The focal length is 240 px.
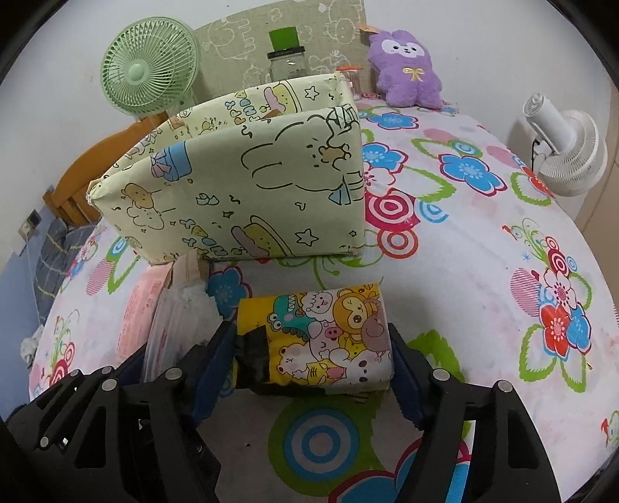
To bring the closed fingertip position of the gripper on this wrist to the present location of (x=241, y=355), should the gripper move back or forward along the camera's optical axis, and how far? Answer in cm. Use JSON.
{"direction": "back", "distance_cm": 2.4}

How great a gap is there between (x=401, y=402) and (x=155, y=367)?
0.119 meters

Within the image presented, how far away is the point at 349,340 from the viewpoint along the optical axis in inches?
3.92

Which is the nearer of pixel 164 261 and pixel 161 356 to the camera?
pixel 161 356

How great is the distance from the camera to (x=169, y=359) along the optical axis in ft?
0.342

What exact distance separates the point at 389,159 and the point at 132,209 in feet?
0.806

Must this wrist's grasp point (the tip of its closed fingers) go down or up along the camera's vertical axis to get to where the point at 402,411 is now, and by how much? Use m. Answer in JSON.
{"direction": "down", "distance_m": 0.019}

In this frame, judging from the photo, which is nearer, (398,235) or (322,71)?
(398,235)

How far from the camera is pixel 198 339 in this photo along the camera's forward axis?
0.394ft

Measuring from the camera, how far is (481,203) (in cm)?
16.9

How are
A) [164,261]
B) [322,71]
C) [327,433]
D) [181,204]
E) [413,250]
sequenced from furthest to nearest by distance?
1. [322,71]
2. [164,261]
3. [413,250]
4. [181,204]
5. [327,433]

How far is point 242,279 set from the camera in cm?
16.5

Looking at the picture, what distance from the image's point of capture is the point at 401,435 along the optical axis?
0.285 feet

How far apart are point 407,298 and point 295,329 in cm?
7.0

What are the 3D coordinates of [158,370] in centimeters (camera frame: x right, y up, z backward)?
(-7.9, -5.5, -9.9)

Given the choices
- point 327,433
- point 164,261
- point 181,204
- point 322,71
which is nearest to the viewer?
point 327,433

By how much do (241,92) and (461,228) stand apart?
242 mm

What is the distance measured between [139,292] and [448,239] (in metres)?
0.250

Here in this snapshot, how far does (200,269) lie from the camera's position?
0.518 ft

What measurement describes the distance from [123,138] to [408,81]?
0.776m

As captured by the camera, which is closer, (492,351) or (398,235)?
(492,351)

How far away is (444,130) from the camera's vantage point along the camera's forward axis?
0.891 feet

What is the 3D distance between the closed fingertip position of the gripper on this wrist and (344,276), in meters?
0.042

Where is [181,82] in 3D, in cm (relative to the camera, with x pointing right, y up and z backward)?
(-22.7, 32.8, -28.9)

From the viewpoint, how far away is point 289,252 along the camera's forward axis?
0.156 m

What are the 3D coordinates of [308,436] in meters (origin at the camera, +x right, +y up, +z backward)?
(0.001, -0.085, -0.096)

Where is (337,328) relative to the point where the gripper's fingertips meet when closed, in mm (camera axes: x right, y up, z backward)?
(12, 8, 25)
